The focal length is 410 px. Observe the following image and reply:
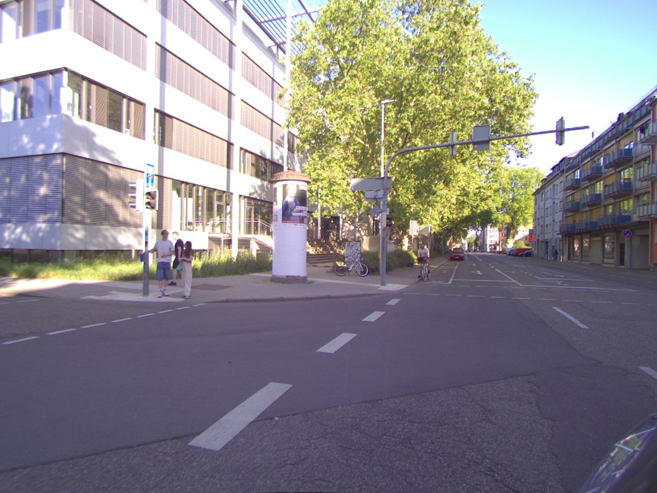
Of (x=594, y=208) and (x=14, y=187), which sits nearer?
(x=14, y=187)

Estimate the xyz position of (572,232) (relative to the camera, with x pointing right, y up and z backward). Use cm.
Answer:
(3272, 178, -5739)

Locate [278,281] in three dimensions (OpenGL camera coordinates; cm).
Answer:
(-193, -128, -1537)

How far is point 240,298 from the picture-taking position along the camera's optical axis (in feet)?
36.3

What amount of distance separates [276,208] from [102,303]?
7.43 meters

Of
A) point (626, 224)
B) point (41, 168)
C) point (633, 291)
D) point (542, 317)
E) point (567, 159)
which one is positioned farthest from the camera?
point (567, 159)

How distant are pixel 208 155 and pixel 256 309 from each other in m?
21.7

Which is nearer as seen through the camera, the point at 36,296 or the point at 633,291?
the point at 36,296

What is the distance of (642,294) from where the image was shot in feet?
47.4

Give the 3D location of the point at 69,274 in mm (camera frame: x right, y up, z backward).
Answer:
(-9127, -961, -13767)

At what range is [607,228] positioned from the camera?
4338 centimetres

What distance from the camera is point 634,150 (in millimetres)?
36372

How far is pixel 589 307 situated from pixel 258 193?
28403 millimetres

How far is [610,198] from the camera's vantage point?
4293cm

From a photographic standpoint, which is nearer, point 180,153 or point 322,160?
point 322,160

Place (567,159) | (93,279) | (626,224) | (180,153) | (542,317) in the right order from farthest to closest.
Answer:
1. (567,159)
2. (626,224)
3. (180,153)
4. (93,279)
5. (542,317)

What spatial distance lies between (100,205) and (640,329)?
69.2 ft

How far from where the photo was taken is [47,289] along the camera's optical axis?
37.6 ft

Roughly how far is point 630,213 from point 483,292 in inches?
1199

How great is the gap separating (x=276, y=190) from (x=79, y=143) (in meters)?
10.4

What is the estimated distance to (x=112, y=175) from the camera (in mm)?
20388

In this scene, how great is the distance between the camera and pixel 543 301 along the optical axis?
12.0 metres

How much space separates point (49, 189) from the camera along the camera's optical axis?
18.0 metres
